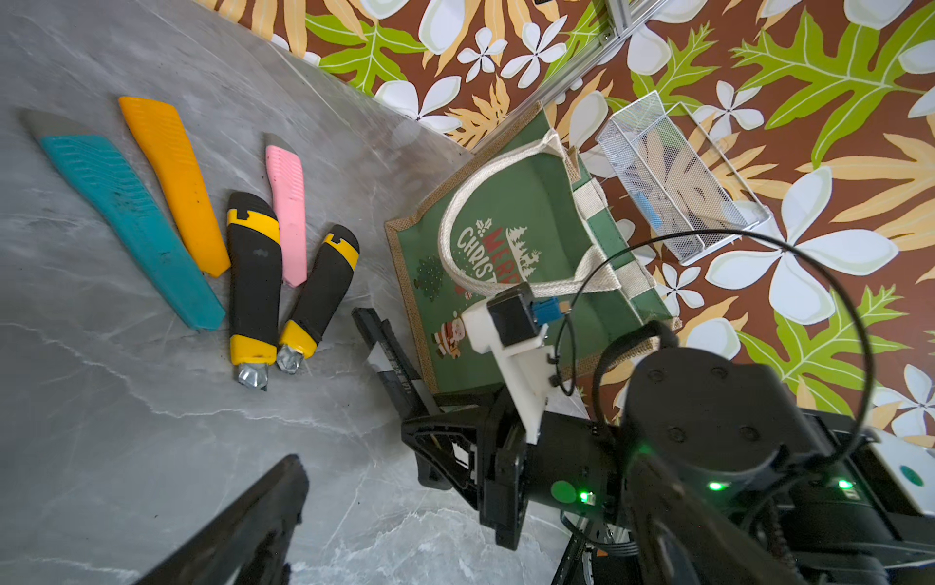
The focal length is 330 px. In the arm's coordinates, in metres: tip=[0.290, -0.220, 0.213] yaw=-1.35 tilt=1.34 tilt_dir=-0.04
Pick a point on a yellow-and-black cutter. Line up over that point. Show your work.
Yellow-and-black cutter: at (254, 248)
Where the gripper would land: (214, 547)
Error right in the image ≈ -0.063 m (measured in the arm's xy plane; from this camera angle, the point appears right of the landing spot)
Error up in the image ≈ 0.179 m
Image right, in the arm's axes = (cos(yaw), sin(yaw)) = (cos(-1.35), sin(-1.35)) = (0.219, -0.976)
Image up, in the arm's axes = (-sin(yaw), cos(yaw)) = (0.976, 0.219)
Move = error right · image right + error up · image up = -0.063 · (0.219, -0.976) + 0.179 · (0.976, 0.219) = (0.161, 0.101) m
Goal = tip + move = (0.290, -0.220) + (0.161, 0.101) = (0.451, -0.119) m
Distance to move = √(0.161² + 0.101²) = 0.190 m
Lined up already (within 0.02 m)? 0.190 ≥ 0.02, so no
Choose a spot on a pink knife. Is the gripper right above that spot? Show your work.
Pink knife: at (284, 165)
Where the gripper would land: (214, 547)
Error right in the image ≈ -0.081 m (measured in the arm's xy plane; from this camera angle, the point appears right of the landing spot)
Error up in the image ≈ 0.285 m
Image right, in the arm's axes = (cos(yaw), sin(yaw)) = (cos(-1.35), sin(-1.35)) = (0.219, -0.976)
Image up, in the arm's axes = (-sin(yaw), cos(yaw)) = (0.976, 0.219)
Move = error right · image right + error up · image up = -0.081 · (0.219, -0.976) + 0.285 · (0.976, 0.219) = (0.260, 0.141) m
Goal = tip + move = (0.290, -0.220) + (0.260, 0.141) = (0.550, -0.079) m
Distance to move = √(0.260² + 0.141²) = 0.296 m
Lined up (within 0.02 m)? 0.296 ≥ 0.02, so no
